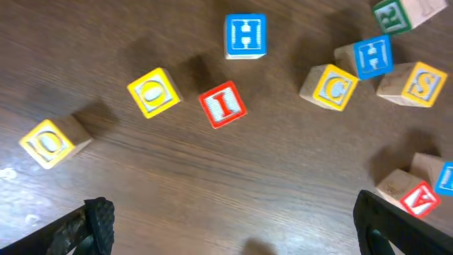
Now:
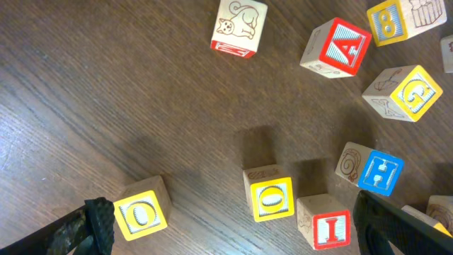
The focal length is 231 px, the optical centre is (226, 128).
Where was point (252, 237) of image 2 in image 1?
[174, 144]
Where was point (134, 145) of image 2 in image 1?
[37, 96]
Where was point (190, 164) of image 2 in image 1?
[91, 96]
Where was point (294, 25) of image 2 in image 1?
out of view
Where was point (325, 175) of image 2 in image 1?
[218, 64]
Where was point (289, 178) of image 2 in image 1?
[160, 70]
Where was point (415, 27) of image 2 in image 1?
out of view
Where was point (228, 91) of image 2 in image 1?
[94, 19]
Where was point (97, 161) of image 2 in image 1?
[14, 121]
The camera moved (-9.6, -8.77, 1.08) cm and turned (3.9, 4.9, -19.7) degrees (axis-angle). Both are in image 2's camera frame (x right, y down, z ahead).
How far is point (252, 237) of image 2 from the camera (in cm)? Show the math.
Match in image 1: (174, 144)
Lens distortion: small
With the camera's turn undone = (174, 144) rotated by (-3.9, -4.9, 19.7) degrees = (148, 138)
Shift in x = 148 - 252 = -104 px
Pixels from centre = 148 - 226 = -78 px
Depth = (focal length * move right - pixels from centre * move ahead) / shift = (231 * (-9.6) - (-78) * 1.08) / (-104) = (-2217.6 - (-84.24)) / (-104) = -2133.36 / (-104) = 20.5 cm
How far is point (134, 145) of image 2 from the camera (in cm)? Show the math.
Match in image 1: (37, 96)
Lens distortion: small
With the camera's turn undone = (37, 96) rotated by (-3.9, -4.9, 19.7) degrees = (27, 41)
Shift in x = 27 - 134 = -107 px
Pixels from centre = 27 - 226 = -199 px
Depth = (focal length * move right - pixels from centre * move ahead) / shift = (231 * (-9.6) - (-199) * 1.08) / (-107) = (-2217.6 - (-214.92)) / (-107) = -2002.68 / (-107) = 18.7 cm
